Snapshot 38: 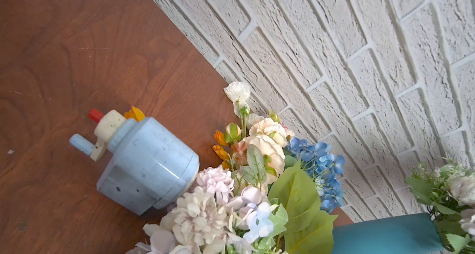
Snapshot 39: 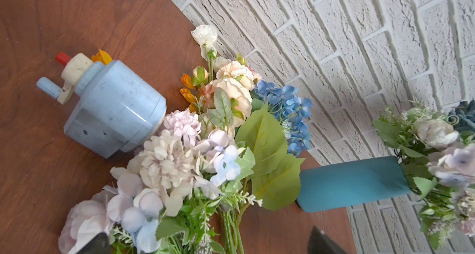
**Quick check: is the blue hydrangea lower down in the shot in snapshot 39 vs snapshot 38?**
No.

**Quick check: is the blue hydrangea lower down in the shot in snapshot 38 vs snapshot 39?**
Yes.

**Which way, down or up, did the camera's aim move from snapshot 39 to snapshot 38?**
Up.

